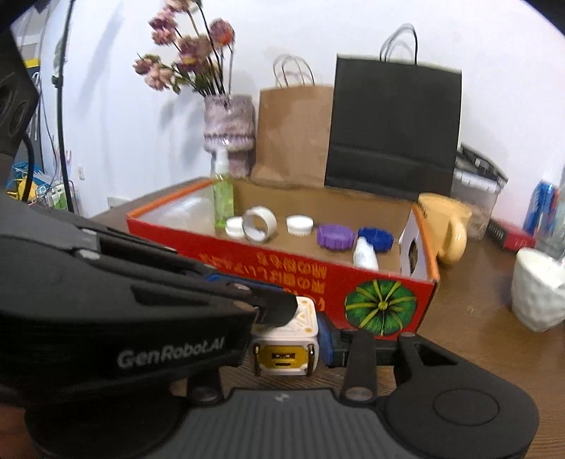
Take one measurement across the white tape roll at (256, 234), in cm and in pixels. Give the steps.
True size ≈ 5.0 cm
Edge pixels: (242, 224), (276, 224)
Size in the image = 276 − 242 = 34 px
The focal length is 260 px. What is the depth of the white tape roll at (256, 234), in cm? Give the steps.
Distance from the camera = focal length × true size / size in the image = 260 × 5.0 / 34 = 38.2 cm
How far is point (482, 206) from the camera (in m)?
0.40
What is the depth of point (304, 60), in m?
0.52
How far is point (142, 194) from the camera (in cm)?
101.5
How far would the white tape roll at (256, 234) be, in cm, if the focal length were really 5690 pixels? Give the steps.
Distance from the camera = focal length × true size / size in the image = 5690 × 5.0 / 34 = 836.8 cm
